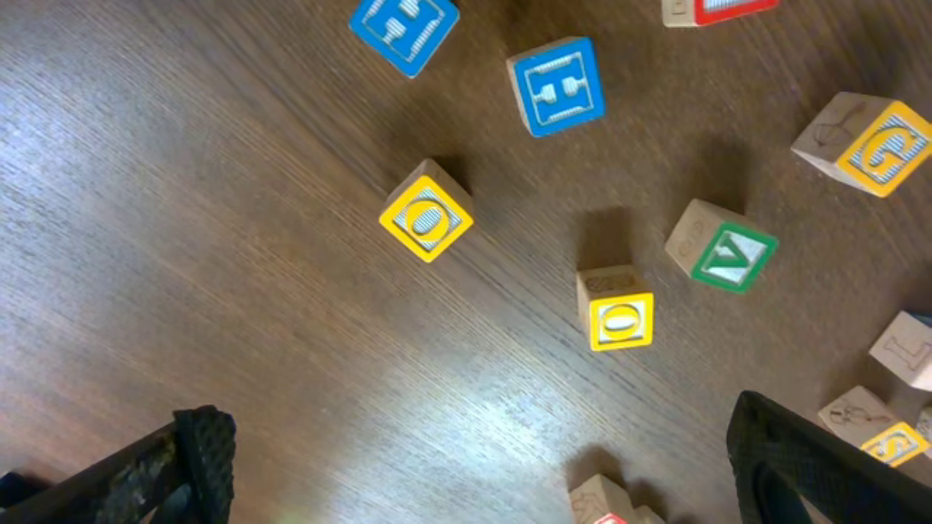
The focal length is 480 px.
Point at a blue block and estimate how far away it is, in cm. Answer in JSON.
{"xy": [555, 73], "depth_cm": 18.0}
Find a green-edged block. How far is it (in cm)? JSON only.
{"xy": [733, 261], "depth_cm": 21.4}
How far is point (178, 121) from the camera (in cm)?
21.7
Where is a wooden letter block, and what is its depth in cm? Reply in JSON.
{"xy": [425, 217], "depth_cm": 20.5}
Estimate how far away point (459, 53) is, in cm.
20.5
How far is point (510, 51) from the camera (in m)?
0.205
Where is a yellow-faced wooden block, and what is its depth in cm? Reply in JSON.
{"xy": [613, 291], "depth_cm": 22.7}
